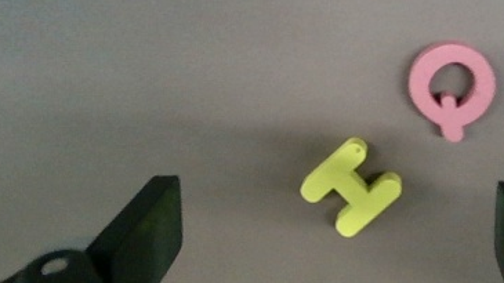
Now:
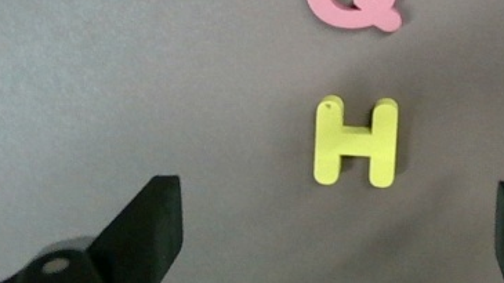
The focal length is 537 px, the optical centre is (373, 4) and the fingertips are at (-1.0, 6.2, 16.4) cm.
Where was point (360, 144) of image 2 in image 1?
[353, 193]
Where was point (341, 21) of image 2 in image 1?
[421, 103]
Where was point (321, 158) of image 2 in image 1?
[318, 177]
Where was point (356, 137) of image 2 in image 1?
[355, 185]
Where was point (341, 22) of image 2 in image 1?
[420, 104]
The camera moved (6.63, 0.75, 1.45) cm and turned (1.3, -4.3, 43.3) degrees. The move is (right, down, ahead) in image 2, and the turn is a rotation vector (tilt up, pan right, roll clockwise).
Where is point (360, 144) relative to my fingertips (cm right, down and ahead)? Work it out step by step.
Same point in image 1: (353, 193)
Lens distortion: small
Corrected for the turn = (353, 193) rotated by (-1.3, 4.3, -43.3) degrees = (532, 154)
Shift in x = 532 − 360 = 172 px
Pixels from centre = 532 − 373 = 159 px
Depth = (focal length × move right − pixels from centre × move ahead) ÷ shift = (537 × 6.63 − 159 × 1.45) ÷ 172 = (3560.31 − 230.55) ÷ 172 = 3329.76 ÷ 172 = 19.4 cm
Right of the camera = (x − centre x) × depth ÷ focal length = (360 − 373) × 19.4 ÷ 537 = -0.5 cm
Down from the camera = (y − centre y) × depth ÷ focal length = (144 − 4) × 19.4 ÷ 537 = 5.1 cm
From the fingertips = (right, down, depth) − fingertips = (-0.5, 5.1, 19.4) − (-1.0, 6.2, 16.4) = (0.5, -1.1, 3.0) cm
Between the fingers? no
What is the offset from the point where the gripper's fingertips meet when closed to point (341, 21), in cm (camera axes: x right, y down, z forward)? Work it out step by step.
Same point in image 1: (421, 103)
Lens distortion: small
Corrected for the turn = (421, 103) rotated by (-1.3, 4.3, -43.3) degrees = (519, 40)
Shift in x = 519 − 341 = 178 px
Pixels from centre = 519 − 373 = 146 px
Depth = (focal length × move right − pixels from centre × move ahead) ÷ shift = (537 × 6.63 − 146 × 1.45) ÷ 178 = (3560.31 − 211.7) ÷ 178 = 3348.61 ÷ 178 = 18.8 cm
Right of the camera = (x − centre x) × depth ÷ focal length = (341 − 373) × 18.8 ÷ 537 = -1.1 cm
Down from the camera = (y − centre y) × depth ÷ focal length = (21 − 4) × 18.8 ÷ 537 = 0.6 cm
From the fingertips = (right, down, depth) − fingertips = (-1.1, 0.6, 18.8) − (-1.0, 6.2, 16.4) = (-0.1, -5.6, 2.4) cm
Between the fingers? no
